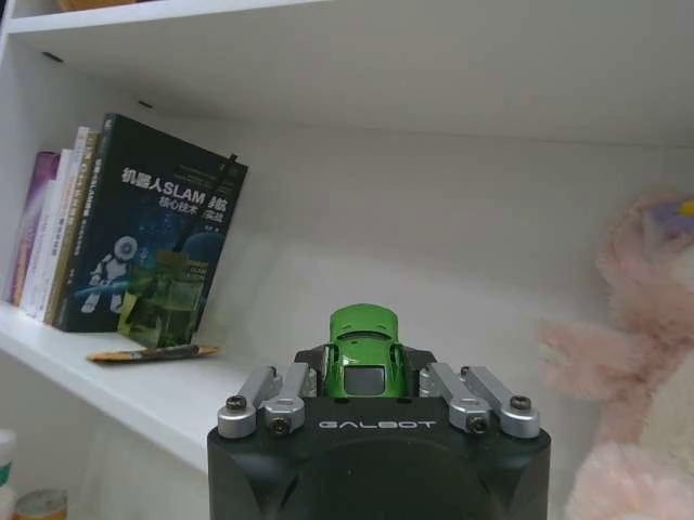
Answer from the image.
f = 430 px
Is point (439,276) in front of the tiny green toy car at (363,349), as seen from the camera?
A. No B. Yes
A
